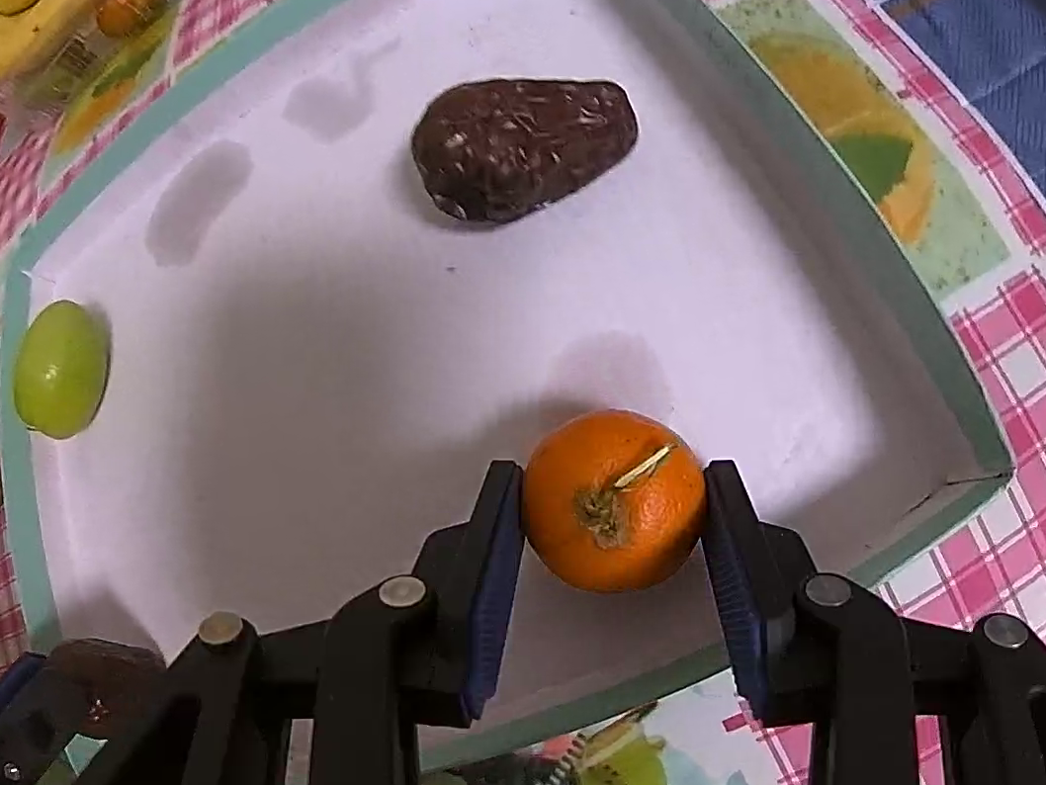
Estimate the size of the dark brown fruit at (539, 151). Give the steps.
True size ≈ 5.3 cm
Endpoints: (412, 151), (629, 151)
Size in the image = 629 − 412 = 217 px
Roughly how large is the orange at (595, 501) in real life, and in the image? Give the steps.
True size ≈ 3.3 cm
Endpoints: (522, 501), (704, 501)
Size in the image = 704 − 522 = 182 px
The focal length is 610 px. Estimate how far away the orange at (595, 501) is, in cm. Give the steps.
Distance from the camera = focal length × true size ÷ size in the image = 610 × 3.3 ÷ 182 = 11.1 cm
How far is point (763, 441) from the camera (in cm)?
13.2
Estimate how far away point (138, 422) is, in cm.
16.5
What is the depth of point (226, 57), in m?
0.178
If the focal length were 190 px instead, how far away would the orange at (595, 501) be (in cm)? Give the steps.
Distance from the camera = focal length × true size ÷ size in the image = 190 × 3.3 ÷ 182 = 3.4 cm
